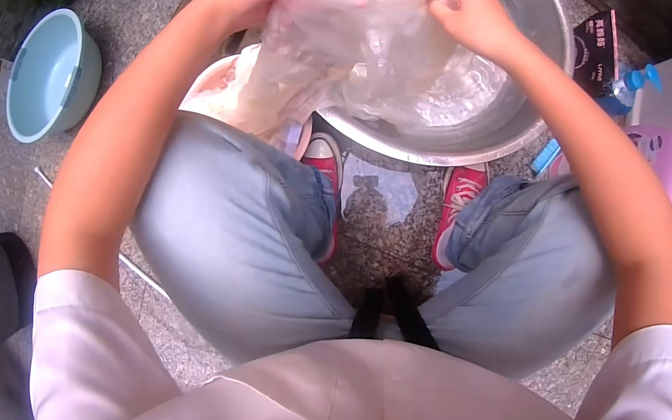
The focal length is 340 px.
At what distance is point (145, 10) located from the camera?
2.221ft

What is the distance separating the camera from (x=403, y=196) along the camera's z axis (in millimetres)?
672

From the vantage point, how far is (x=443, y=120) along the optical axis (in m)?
0.57

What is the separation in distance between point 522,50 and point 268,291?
32.4cm

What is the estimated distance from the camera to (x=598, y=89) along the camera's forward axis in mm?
447

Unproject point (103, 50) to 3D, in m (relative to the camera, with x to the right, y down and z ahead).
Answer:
(-0.635, -0.420, 0.673)

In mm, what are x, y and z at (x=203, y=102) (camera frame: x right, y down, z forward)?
(-228, -182, 525)

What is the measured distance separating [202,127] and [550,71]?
310 mm

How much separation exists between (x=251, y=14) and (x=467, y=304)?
0.38m

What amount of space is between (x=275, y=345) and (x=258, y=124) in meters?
0.34

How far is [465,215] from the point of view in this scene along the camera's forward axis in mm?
539

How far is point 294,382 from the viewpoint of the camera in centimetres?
21.7

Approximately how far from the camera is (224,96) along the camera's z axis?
0.52m

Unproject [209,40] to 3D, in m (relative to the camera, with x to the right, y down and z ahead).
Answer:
(-0.101, -0.132, 0.226)

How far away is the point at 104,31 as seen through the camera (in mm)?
691

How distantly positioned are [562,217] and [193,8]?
37.8 centimetres

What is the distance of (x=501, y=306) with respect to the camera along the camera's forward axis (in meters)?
0.32
